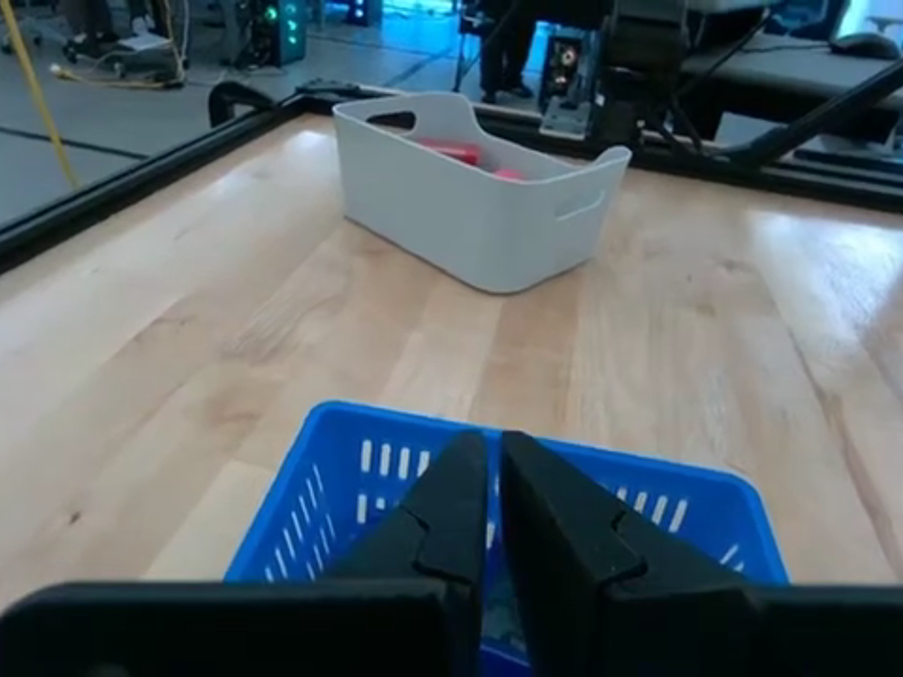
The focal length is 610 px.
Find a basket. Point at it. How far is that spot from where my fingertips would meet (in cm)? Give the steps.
Where the fingertips would meet: pixel (488, 451), depth ≈ 11.0 cm
Basket: pixel (505, 232), depth ≈ 37.8 cm
Forward = object depth - fingertip depth = 37.8 - 11.0 = 26.8 cm
Right of the fingertips ≈ 3.5 cm
Down from the fingertips ≈ -8.9 cm
Straight-line distance = √(forward² + right² + down²) = √(26.8² + 3.5² + (-8.9)²) = 28.5 cm
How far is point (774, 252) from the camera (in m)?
0.52
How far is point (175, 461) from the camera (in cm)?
26.7
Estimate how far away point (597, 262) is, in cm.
46.7
